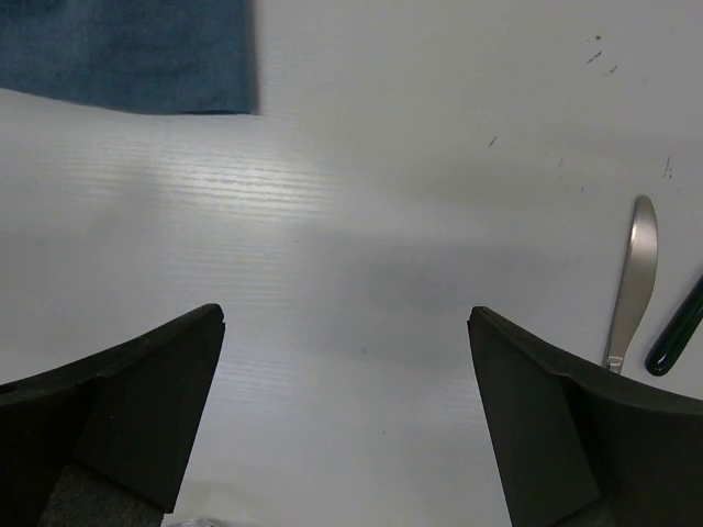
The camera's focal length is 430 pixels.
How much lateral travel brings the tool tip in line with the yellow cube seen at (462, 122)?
I don't see a yellow cube.

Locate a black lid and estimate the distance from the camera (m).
No black lid in view, so I can't say.

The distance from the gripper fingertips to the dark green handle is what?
approx 0.262 m

